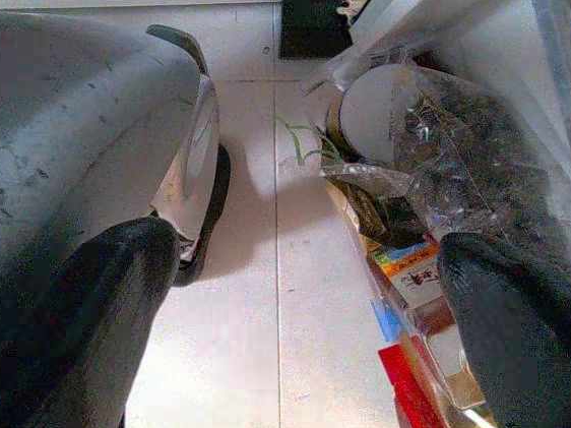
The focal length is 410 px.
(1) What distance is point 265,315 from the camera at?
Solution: 571 millimetres
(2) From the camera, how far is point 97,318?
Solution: 62 millimetres
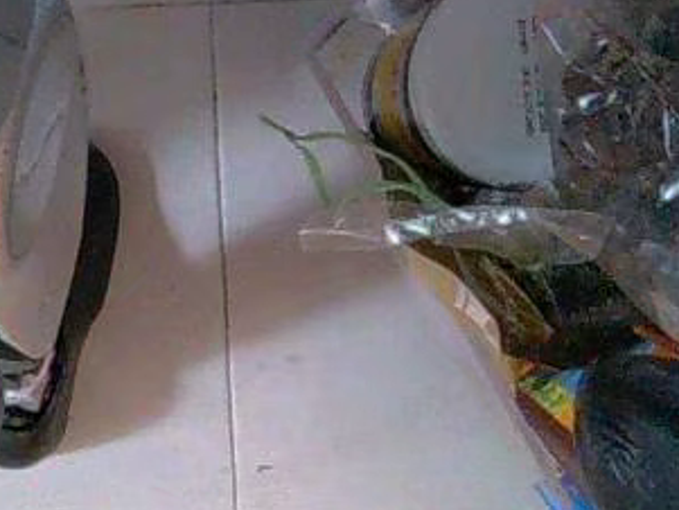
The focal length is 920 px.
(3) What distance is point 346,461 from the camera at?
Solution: 567 millimetres
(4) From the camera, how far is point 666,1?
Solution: 288 millimetres
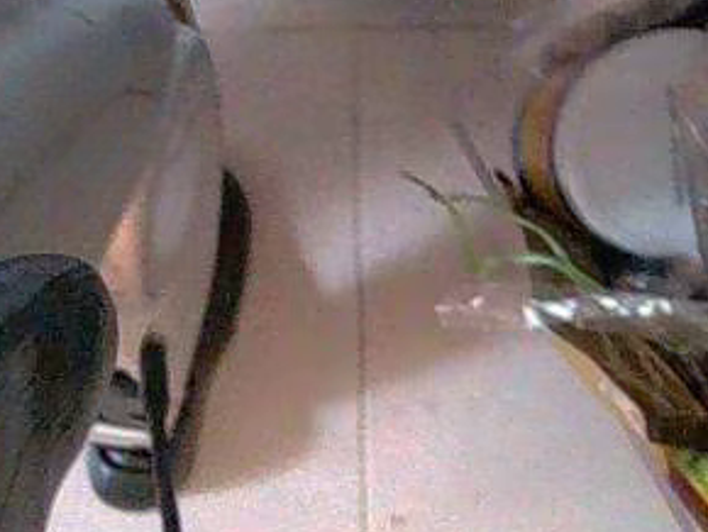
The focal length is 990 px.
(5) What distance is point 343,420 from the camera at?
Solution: 580 millimetres
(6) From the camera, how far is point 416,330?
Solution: 581 millimetres
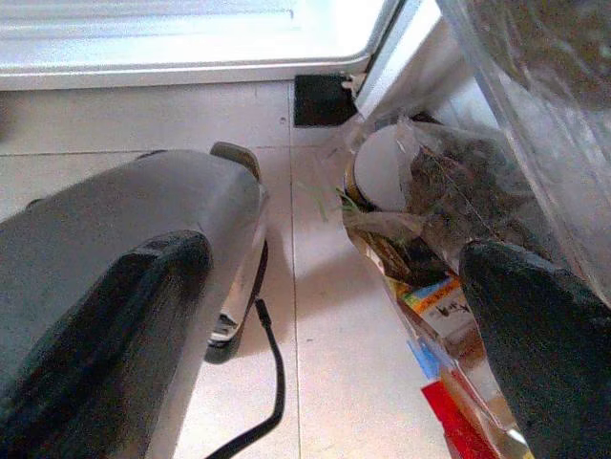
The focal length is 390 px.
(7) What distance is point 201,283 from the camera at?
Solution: 100 millimetres
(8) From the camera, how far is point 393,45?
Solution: 380 millimetres
